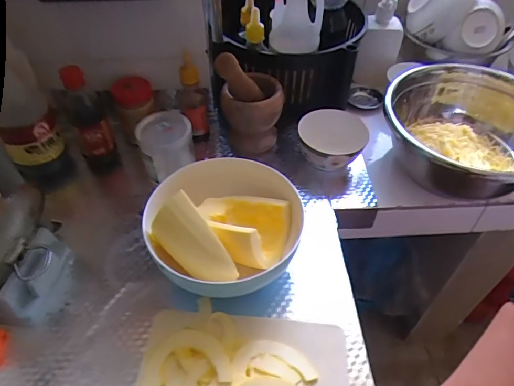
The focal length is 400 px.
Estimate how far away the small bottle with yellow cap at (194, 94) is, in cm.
69.4
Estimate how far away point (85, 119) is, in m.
0.624
